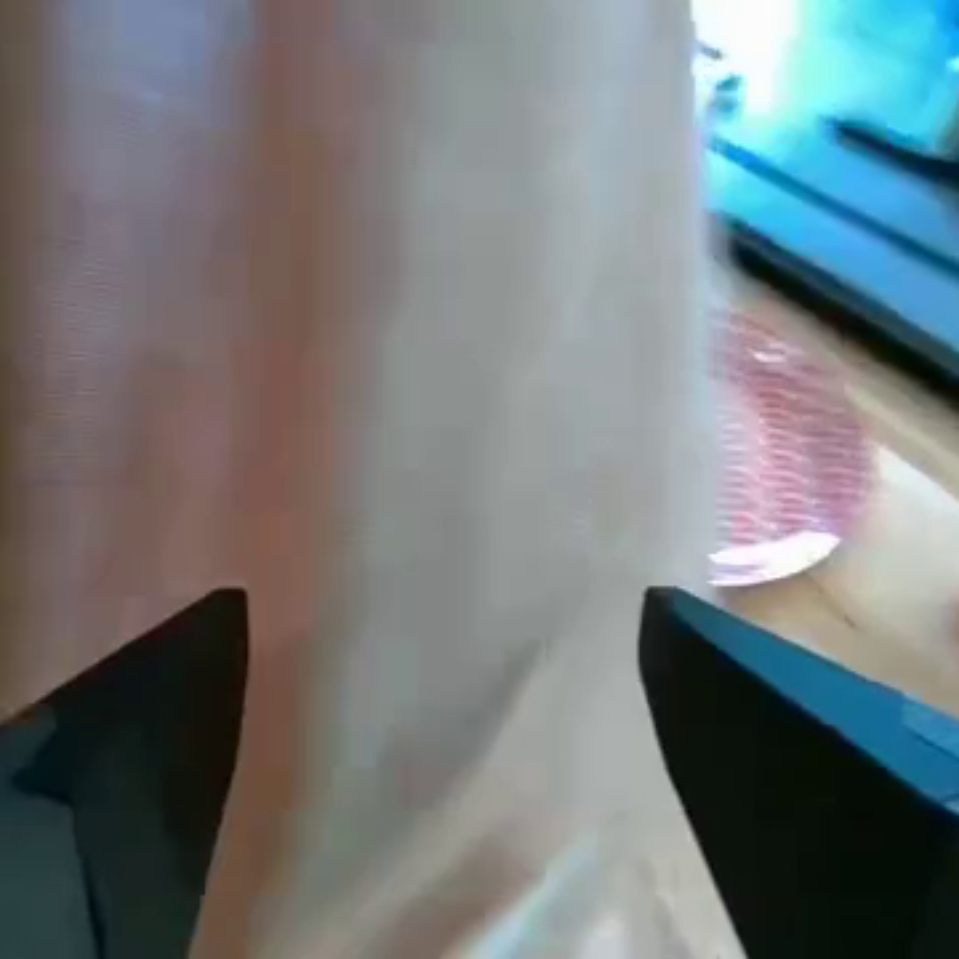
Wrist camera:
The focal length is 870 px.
- Gripper aimed at the hanging cloth at <350, 400>, within 1 cm?
- No
- What forward advance puts the fingertips level with the hanging cloth at <350, 400>?
- About 3.4 cm
